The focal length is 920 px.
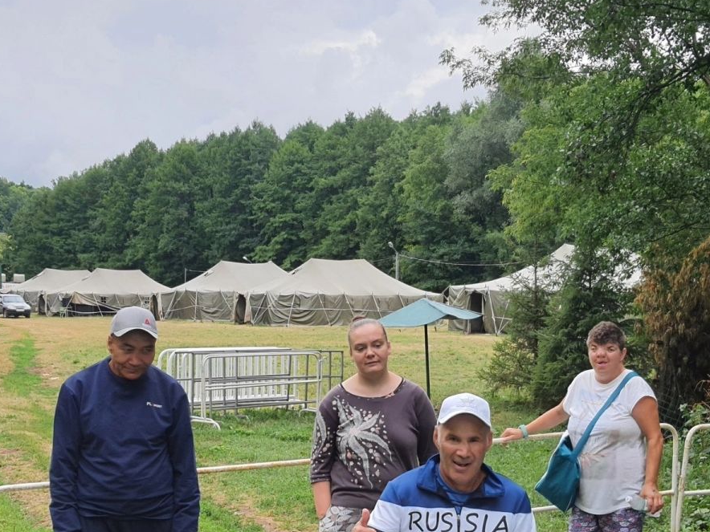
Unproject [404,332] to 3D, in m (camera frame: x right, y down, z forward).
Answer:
(2.28, 3.15, 42.73)

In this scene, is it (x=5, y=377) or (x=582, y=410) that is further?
(x=5, y=377)

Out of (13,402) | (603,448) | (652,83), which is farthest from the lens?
(13,402)

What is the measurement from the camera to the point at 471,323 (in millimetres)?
48085

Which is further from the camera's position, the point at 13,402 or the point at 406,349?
the point at 406,349

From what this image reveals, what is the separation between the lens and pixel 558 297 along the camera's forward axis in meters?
16.3

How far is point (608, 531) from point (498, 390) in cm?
1383

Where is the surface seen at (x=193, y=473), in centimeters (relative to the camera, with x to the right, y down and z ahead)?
(-71, 92, 400)

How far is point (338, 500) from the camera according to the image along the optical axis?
13.4 feet

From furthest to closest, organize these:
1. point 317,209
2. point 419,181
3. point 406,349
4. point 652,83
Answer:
point 317,209 → point 419,181 → point 406,349 → point 652,83

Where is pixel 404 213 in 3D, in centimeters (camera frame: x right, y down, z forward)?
(348, -353, 6616)

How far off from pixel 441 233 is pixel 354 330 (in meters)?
59.6

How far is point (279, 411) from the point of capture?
621 inches

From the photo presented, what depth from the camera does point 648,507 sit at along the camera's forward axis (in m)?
4.71

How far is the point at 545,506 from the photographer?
28.9 feet

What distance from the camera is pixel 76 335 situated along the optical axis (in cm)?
3653

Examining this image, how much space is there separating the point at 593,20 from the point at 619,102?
1.12 m

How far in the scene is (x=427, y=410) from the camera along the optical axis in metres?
4.32

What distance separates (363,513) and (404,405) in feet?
1.76

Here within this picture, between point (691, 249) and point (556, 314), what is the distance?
3.27 m

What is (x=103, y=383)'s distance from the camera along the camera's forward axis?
389 centimetres

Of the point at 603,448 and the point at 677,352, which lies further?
the point at 677,352

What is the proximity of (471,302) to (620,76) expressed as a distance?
110ft
